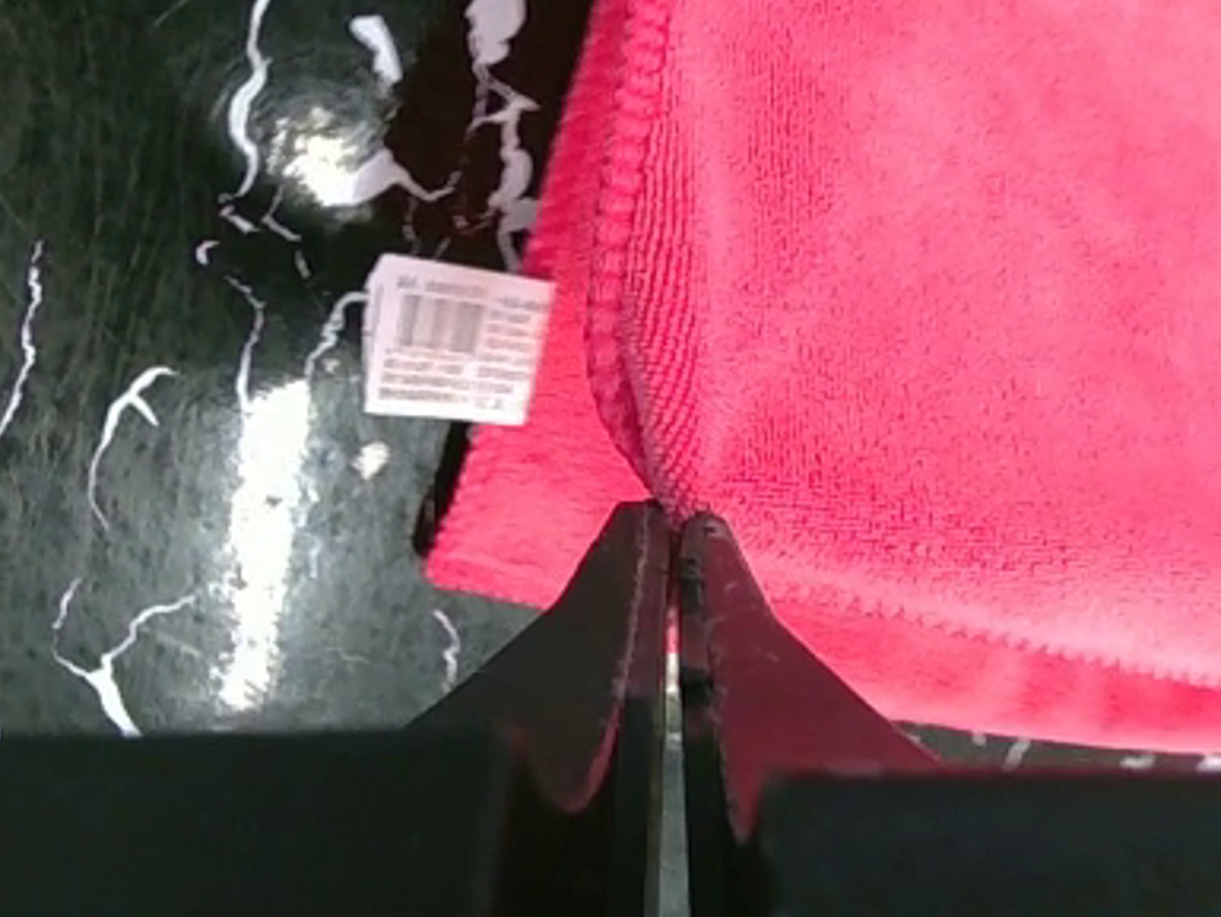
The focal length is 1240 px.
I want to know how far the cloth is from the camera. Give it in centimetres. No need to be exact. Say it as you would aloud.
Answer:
Twenty-two centimetres
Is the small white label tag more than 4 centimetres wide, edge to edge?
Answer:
No
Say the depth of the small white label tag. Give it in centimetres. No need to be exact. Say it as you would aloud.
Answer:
Twenty-one centimetres
